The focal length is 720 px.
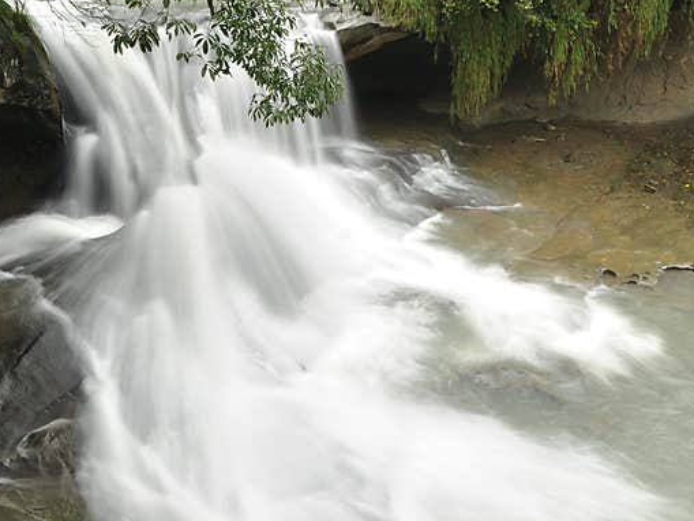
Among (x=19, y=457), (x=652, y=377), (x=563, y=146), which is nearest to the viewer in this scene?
(x=19, y=457)

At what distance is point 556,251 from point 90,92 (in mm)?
5253

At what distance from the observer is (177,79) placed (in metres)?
8.81

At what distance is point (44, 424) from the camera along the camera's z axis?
4.81 m

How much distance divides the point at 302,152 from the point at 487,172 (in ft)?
7.80

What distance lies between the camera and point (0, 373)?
16.6 feet

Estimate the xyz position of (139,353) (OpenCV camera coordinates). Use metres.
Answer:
(-1.57, 0.73, 5.71)

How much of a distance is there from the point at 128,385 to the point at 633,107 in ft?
27.0

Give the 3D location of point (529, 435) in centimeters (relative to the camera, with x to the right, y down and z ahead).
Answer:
(131, 126, 498)

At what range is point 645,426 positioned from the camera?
4992 millimetres

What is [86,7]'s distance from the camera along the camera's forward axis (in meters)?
8.79

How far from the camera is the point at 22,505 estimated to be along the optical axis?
414cm

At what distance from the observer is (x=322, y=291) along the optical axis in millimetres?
6976

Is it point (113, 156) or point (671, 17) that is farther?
point (671, 17)

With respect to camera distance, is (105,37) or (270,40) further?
(105,37)

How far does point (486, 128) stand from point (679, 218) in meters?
3.38

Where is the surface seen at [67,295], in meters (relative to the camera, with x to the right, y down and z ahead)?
(-2.25, 0.30, 6.15)

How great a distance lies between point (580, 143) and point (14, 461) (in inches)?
314

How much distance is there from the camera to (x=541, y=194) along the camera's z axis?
8.72 m

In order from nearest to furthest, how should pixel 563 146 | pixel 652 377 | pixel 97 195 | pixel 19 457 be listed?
pixel 19 457
pixel 652 377
pixel 97 195
pixel 563 146

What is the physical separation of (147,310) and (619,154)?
21.3ft

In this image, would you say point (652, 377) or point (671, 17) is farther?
point (671, 17)

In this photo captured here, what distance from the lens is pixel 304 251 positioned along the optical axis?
7.42 metres
